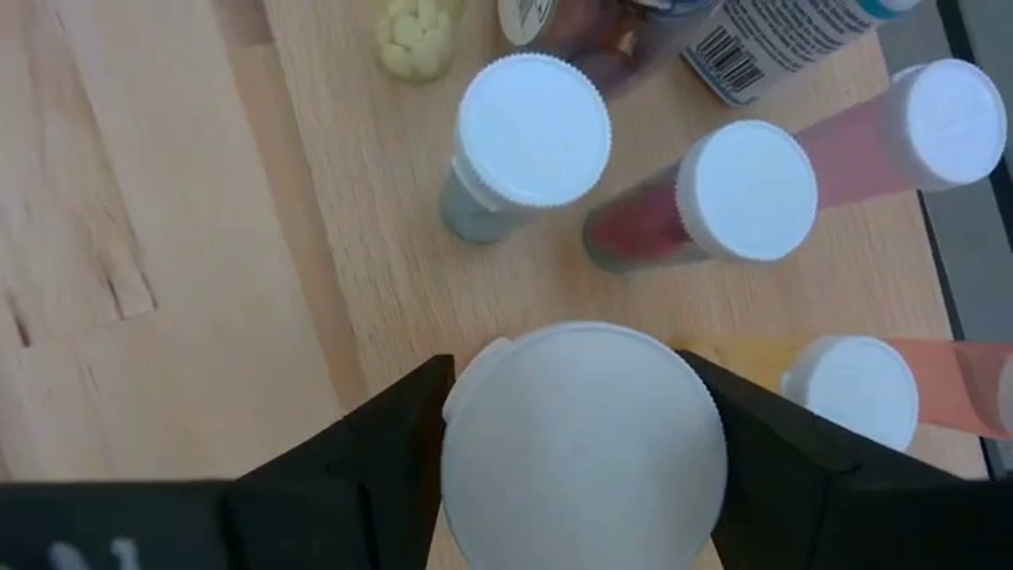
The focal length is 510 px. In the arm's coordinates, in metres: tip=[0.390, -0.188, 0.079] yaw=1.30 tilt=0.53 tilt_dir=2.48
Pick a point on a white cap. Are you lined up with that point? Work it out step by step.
White cap: pixel (586, 459)
Spot straight below the gripper: (563, 373)
Offset right in the image: about -0.005 m, ignoring height (the point only appears right of the landing spot because of the viewpoint)
Offset up in the image: about -0.013 m
Image right, in the arm's axes = (cos(yaw), sin(yaw)) = (cos(1.30), sin(1.30)) = (0.267, 0.964)
Image up, in the arm's axes = (-sin(yaw), cos(yaw)) = (-0.964, 0.267)
Move = offset right * image right + offset up * image up = -0.005 * (0.267, 0.964) + (-0.013) * (-0.964, 0.267) = (0.011, -0.008) m
New position = tip + move = (0.390, -0.188) + (0.011, -0.008) = (0.401, -0.196) m
Length of the move = sqrt(0.011^2 + (-0.008)^2) = 0.014 m
Lined up (within 0.02 m)? 0.014 < 0.02, so yes
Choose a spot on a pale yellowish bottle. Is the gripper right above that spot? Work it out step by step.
Pale yellowish bottle: pixel (409, 34)
Spot straight below the gripper: (563, 373)
Offset right in the image: about -0.034 m
Offset up in the image: about 0.088 m
Image right, in the arm's axes = (cos(yaw), sin(yaw)) = (cos(1.30), sin(1.30)) = (0.267, 0.964)
Image up, in the arm's axes = (-sin(yaw), cos(yaw)) = (-0.964, 0.267)
Move = offset right * image right + offset up * image up = -0.034 * (0.267, 0.964) + 0.088 * (-0.964, 0.267) = (-0.094, -0.009) m
New position = tip + move = (0.390, -0.188) + (-0.094, -0.009) = (0.296, -0.197) m
Length of the move = sqrt((-0.094)^2 + (-0.009)^2) = 0.094 m
Lined up (within 0.02 m)? 0.094 >= 0.02, so no
